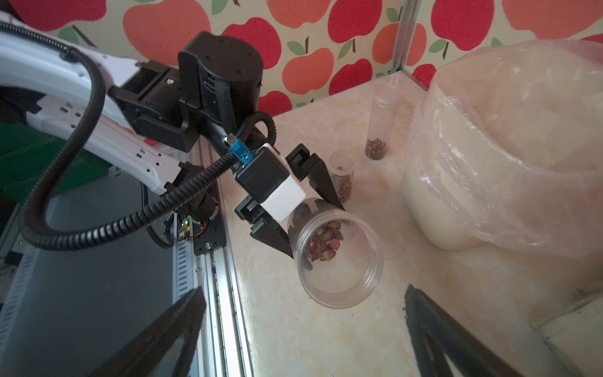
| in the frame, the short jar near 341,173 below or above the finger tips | above |
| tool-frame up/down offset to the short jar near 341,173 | down by 3.4 in |
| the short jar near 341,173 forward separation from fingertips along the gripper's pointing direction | 12.7 in |
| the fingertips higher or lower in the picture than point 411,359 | higher |
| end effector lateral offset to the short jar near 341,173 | right by 2.9 in |
